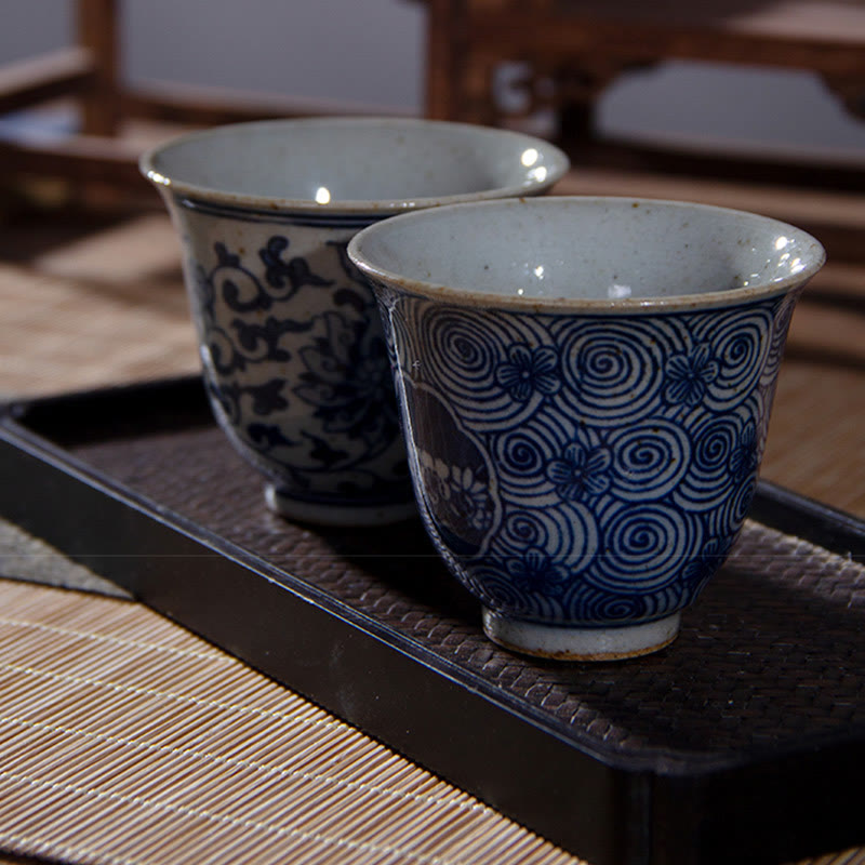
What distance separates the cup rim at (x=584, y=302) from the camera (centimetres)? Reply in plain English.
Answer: Estimated at 35.3 cm.
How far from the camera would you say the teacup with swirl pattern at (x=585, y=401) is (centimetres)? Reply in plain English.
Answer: 36.3 cm or so.
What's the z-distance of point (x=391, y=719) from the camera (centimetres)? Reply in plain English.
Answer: Roughly 38.2 cm from the viewpoint.
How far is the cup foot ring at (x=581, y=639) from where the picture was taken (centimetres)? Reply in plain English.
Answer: It's 38.8 cm away.
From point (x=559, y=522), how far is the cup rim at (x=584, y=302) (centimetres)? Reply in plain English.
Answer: Around 4.0 cm, point to point.
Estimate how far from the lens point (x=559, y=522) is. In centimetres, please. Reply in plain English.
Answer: About 37.4 cm.
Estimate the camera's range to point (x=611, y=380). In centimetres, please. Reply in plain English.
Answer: The camera is 36.1 cm from point (x=611, y=380).
